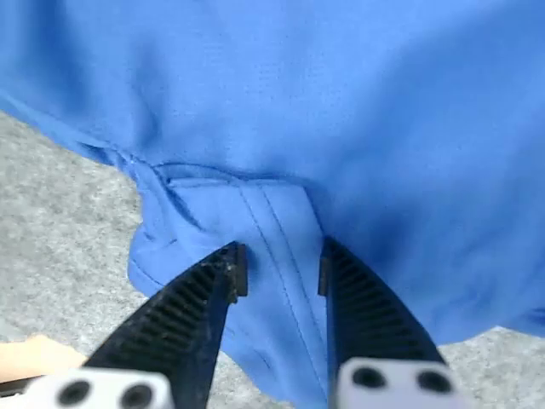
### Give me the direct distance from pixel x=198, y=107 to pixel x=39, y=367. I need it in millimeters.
Around 173 mm.

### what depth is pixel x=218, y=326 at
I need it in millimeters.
Its depth is about 111 mm.

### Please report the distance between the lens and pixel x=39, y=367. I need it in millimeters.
The depth is 204 mm.

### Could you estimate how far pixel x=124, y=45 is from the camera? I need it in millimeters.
The camera is 117 mm from pixel x=124, y=45.

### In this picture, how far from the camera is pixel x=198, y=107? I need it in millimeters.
Around 124 mm.

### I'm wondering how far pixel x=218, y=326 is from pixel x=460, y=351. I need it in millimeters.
I'd say 123 mm.

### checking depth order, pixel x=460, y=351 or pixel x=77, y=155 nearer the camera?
Going with pixel x=77, y=155.

